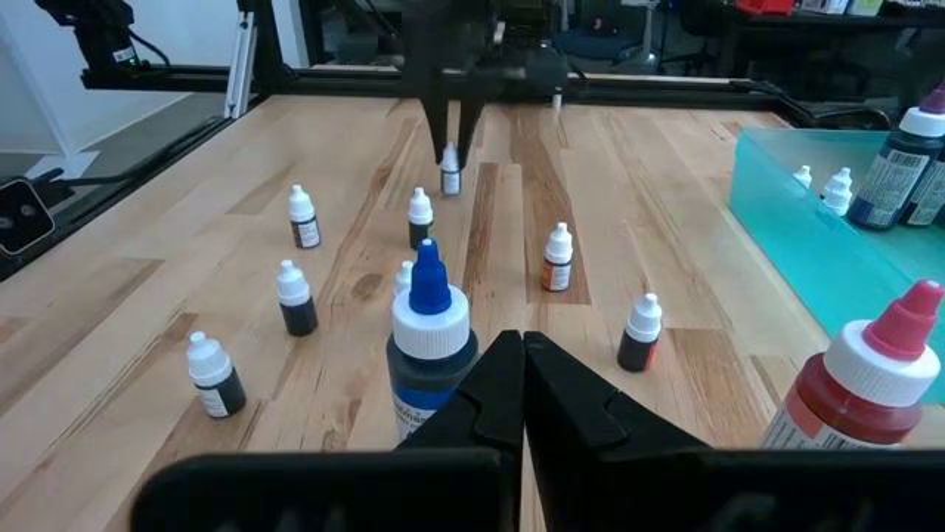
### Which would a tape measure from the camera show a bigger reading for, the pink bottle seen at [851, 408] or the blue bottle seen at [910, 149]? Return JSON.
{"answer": "the blue bottle"}

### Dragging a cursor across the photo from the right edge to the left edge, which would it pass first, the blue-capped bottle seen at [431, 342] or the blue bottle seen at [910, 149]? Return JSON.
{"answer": "the blue bottle"}

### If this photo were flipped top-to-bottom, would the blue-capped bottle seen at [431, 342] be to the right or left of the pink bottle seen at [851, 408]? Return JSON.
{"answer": "left"}

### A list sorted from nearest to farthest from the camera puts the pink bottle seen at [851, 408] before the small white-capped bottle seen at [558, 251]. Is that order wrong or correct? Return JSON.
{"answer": "correct"}

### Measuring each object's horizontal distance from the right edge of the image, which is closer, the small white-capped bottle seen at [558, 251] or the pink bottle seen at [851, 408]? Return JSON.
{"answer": "the pink bottle"}

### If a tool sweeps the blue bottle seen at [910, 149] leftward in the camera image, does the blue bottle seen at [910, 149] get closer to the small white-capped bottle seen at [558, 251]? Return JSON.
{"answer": "yes"}

